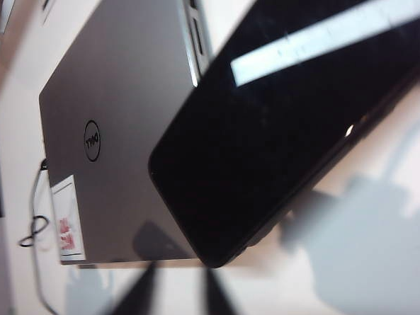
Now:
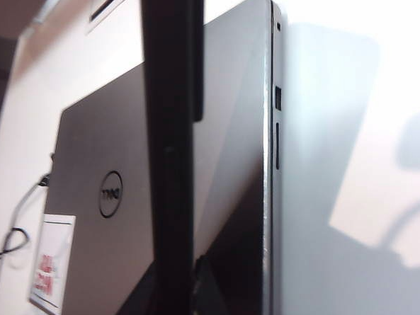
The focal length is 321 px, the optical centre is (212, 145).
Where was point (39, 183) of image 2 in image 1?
[41, 168]
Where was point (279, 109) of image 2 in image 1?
[194, 7]
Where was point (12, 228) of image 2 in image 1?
[33, 217]
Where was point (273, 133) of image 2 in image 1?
[189, 25]
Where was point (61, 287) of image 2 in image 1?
[79, 236]
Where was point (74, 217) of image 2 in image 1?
[72, 176]
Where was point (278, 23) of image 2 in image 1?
out of view
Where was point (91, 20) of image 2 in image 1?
[43, 9]
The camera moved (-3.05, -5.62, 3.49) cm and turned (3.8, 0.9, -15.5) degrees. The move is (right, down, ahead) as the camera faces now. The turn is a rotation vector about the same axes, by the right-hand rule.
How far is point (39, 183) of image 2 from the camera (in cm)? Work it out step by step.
Match in image 1: (41, 168)
Lens distortion: small
Corrected for the turn = (41, 168) rotated by (-3.8, -0.9, 15.5) degrees = (31, 142)
Shift in y = 142 - 183 = -41 px
Pixels from centre = 142 - 145 = -3 px
Depth = (focal length × move down - pixels from centre × move ahead) / shift = (321 × (-5.62) - (-3) × 3.49) / (-41) = (-1804.02 - (-10.47)) / (-41) = -1793.55 / (-41) = 43.7 cm
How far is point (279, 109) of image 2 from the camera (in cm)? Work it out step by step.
Match in image 1: (194, 7)
Lens distortion: small
Corrected for the turn = (194, 7) rotated by (-3.8, -0.9, 15.5) degrees = (223, 31)
Shift in y = 31 - 109 = -78 px
Pixels from centre = 31 - 145 = -114 px
Depth = (focal length × move down - pixels from centre × move ahead) / shift = (321 × (-5.62) - (-114) × 3.49) / (-78) = (-1804.02 - (-397.86)) / (-78) = -1406.16 / (-78) = 18.0 cm
